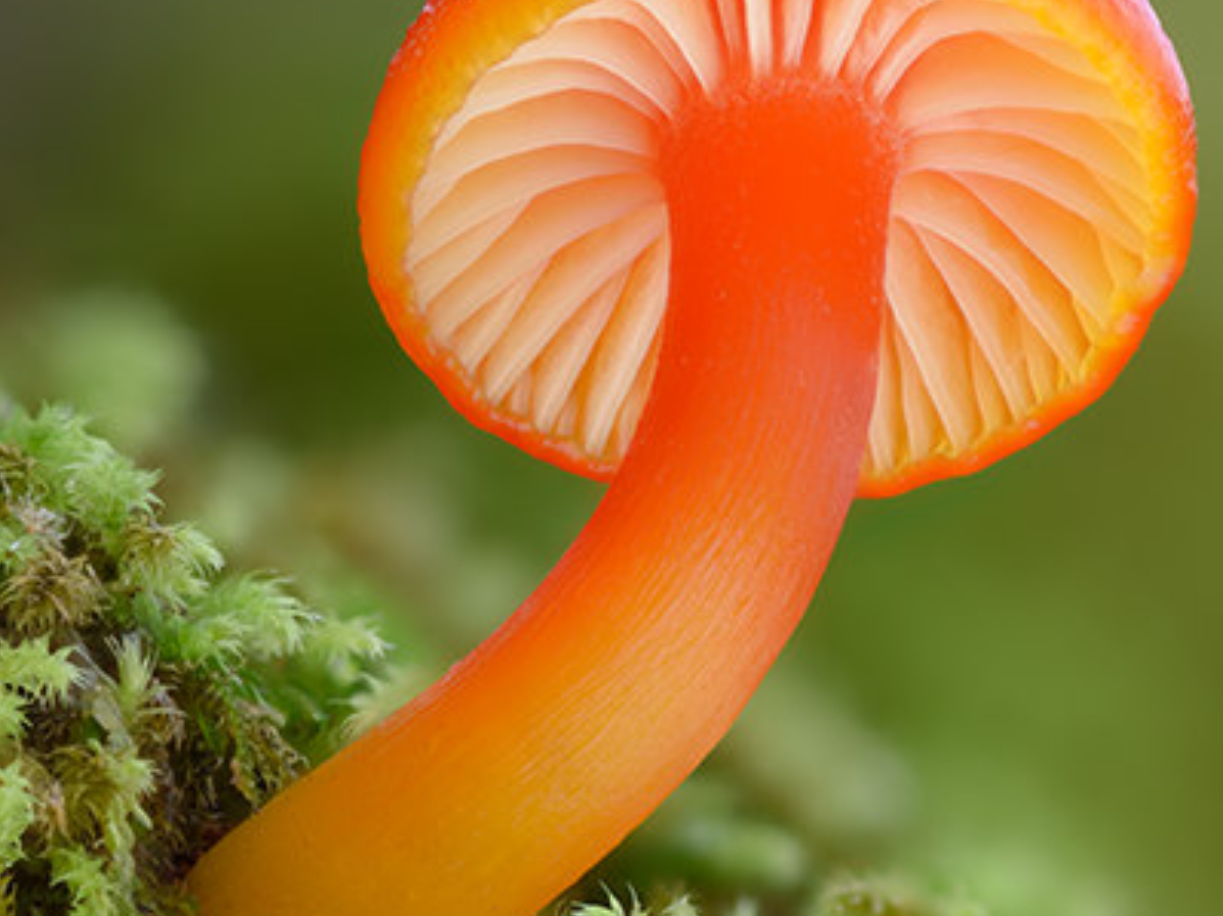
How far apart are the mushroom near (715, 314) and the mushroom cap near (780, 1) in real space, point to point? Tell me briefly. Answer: The distance is about 7 millimeters.
